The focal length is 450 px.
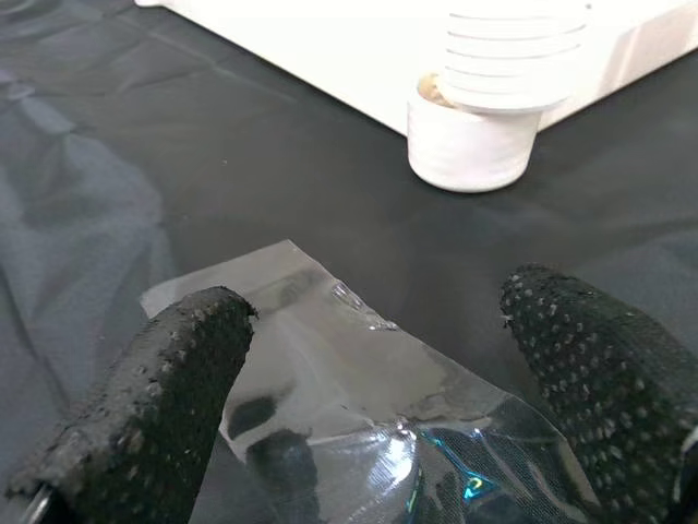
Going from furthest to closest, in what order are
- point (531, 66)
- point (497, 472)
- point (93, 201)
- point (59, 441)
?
point (93, 201) → point (531, 66) → point (497, 472) → point (59, 441)

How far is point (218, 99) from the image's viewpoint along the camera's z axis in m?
0.29

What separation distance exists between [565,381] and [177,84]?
326 mm

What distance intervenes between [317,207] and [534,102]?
97mm

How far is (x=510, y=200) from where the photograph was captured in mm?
190

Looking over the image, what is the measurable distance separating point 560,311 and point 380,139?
173 millimetres

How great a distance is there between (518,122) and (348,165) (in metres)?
0.08

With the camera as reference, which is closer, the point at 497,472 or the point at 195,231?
the point at 497,472

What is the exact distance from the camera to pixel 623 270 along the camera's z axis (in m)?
0.16

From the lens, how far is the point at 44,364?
0.15m

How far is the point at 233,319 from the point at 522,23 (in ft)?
0.40

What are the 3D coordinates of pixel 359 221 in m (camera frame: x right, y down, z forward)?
(0.003, -0.017, 0.191)

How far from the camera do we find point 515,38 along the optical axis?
0.457 feet

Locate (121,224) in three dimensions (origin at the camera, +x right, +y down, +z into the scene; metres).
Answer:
(-0.108, -0.017, 0.207)

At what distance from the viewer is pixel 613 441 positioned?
6.7 centimetres

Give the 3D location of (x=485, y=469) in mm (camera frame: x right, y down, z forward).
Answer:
(29, 45, 94)

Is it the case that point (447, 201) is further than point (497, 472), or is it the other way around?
point (447, 201)

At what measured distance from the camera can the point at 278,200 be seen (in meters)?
0.21

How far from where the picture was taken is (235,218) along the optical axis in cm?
20.1

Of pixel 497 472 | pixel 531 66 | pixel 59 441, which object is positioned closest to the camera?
pixel 59 441

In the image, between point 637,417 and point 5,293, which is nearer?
point 637,417

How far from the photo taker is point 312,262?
0.567 feet

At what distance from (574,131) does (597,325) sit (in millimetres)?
183
